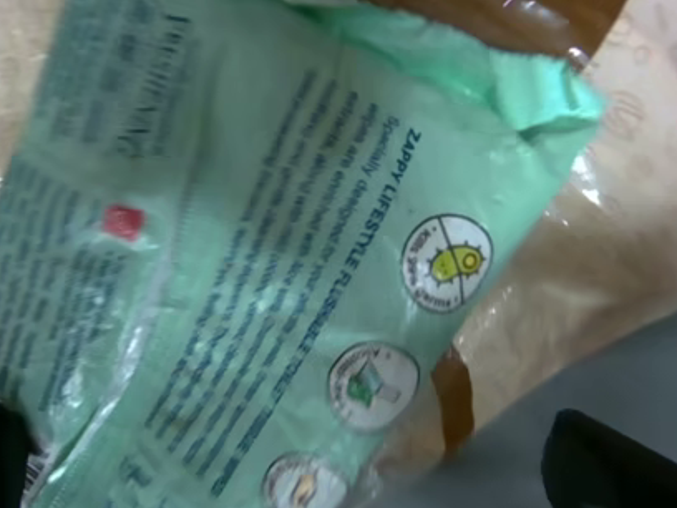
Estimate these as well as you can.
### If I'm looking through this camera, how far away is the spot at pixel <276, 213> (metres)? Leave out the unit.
0.073

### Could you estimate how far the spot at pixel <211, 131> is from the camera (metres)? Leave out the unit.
0.072

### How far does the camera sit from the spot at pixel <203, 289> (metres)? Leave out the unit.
0.077

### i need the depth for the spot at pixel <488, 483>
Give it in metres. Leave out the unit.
0.132

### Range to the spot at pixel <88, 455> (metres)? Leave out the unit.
0.083

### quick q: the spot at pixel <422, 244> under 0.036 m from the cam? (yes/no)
No

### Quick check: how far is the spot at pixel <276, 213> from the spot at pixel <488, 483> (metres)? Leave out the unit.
0.094

